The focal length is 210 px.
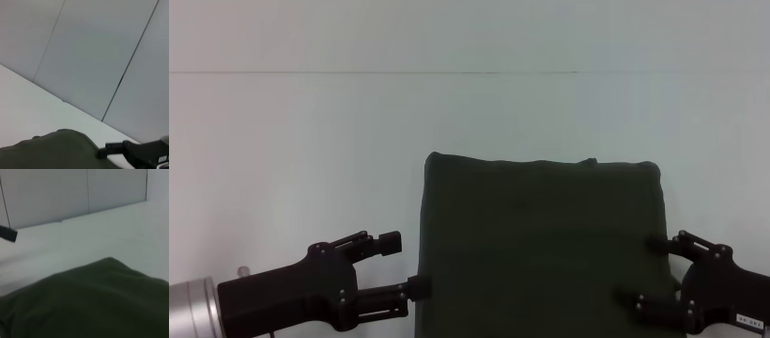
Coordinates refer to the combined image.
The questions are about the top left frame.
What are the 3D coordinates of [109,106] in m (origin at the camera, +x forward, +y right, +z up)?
(0.843, 0.096, -0.086)

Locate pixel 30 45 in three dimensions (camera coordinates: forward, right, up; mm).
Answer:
(994, -253, 181)

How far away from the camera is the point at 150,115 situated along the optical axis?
787 mm

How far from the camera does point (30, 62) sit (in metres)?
0.995

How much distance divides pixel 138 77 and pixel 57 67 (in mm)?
351

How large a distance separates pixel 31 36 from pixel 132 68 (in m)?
0.489

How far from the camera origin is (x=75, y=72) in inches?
35.62

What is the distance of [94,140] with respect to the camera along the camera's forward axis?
0.624 m

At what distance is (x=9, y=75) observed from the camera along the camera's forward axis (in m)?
0.925

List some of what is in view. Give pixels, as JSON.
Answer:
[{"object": "shirt", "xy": [39, 149]}]

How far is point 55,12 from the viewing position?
0.944m

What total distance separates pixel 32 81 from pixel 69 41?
259mm

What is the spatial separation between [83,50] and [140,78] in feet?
0.830

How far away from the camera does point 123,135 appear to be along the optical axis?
79.9 cm

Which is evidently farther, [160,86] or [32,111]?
[160,86]

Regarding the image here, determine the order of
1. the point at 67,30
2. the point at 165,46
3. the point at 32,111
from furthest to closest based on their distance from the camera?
the point at 67,30
the point at 165,46
the point at 32,111

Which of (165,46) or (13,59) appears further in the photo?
(13,59)

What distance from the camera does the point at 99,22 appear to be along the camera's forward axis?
865mm
